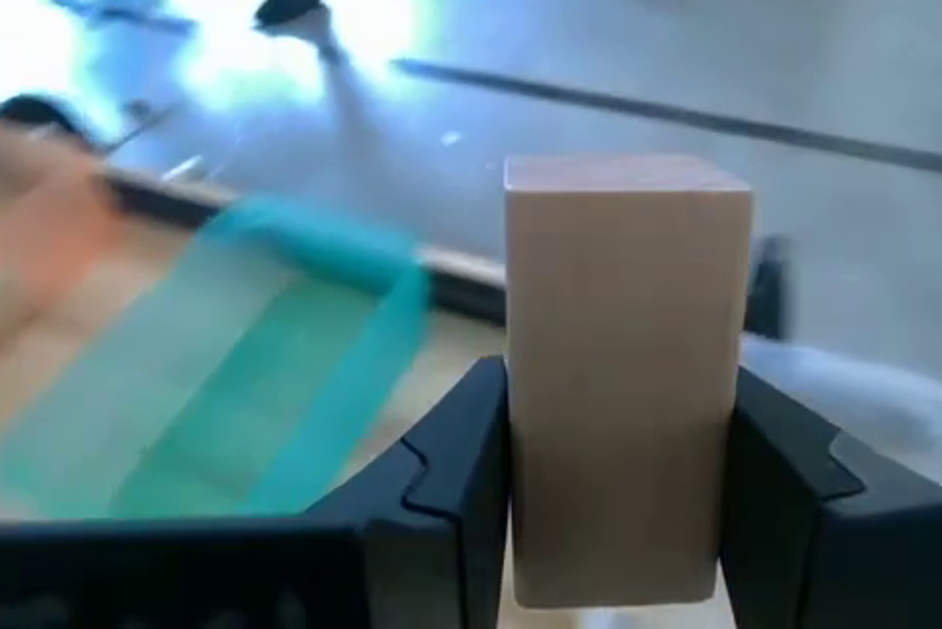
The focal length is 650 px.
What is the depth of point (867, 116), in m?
1.945
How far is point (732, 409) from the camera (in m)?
0.084
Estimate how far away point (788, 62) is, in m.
2.151
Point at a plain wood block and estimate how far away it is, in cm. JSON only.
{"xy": [627, 223], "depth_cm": 7.6}
